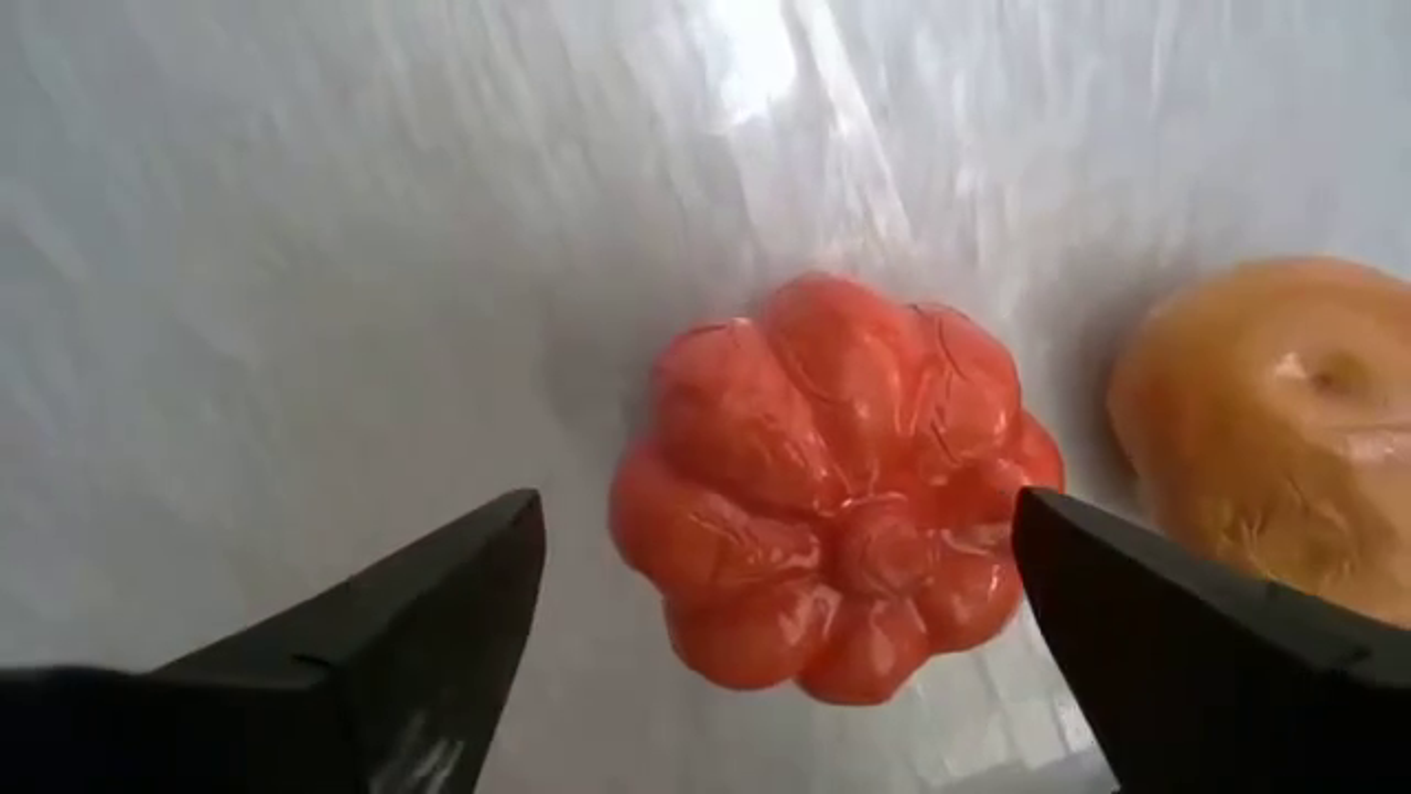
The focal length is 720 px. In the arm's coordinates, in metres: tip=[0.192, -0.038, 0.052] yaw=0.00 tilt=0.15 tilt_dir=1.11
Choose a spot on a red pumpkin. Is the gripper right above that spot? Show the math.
Red pumpkin: pixel (827, 486)
Going straight down, the gripper lands at: (770, 500)
Error right in the image ≈ 0.010 m
Error up in the image ≈ 0.002 m
Image right, in the arm's axes = (cos(yaw), sin(yaw)) = (cos(0.00), sin(0.00)) = (1.000, 0.000)
Image up, in the arm's axes = (-sin(yaw), cos(yaw)) = (0.000, 1.000)
Move = error right × image right + error up × image up = 0.010 × (1.000, 0.000) + 0.002 × (0.000, 1.000) = (0.010, 0.002) m
Target = tip + move = (0.192, -0.038) + (0.010, 0.002) = (0.202, -0.036) m
Distance to move = √(0.010² + 0.002²) = 0.010 m
Lined up (within 0.02 m)? 0.010 < 0.02, so yes
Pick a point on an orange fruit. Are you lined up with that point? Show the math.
Orange fruit: pixel (1279, 431)
Going straight down, the gripper lands at: (770, 500)
Error right in the image ≈ 0.097 m
Error up in the image ≈ 0.008 m
Image right, in the arm's axes = (cos(yaw), sin(yaw)) = (cos(0.00), sin(0.00)) = (1.000, 0.000)
Image up, in the arm's axes = (-sin(yaw), cos(yaw)) = (0.000, 1.000)
Move = error right × image right + error up × image up = 0.097 × (1.000, 0.000) + 0.008 × (0.000, 1.000) = (0.097, 0.008) m
Target = tip + move = (0.192, -0.038) + (0.097, 0.008) = (0.289, -0.030) m
Distance to move = √(0.097² + 0.008²) = 0.097 m
Lined up (within 0.02 m)? 0.097 ≥ 0.02, so no
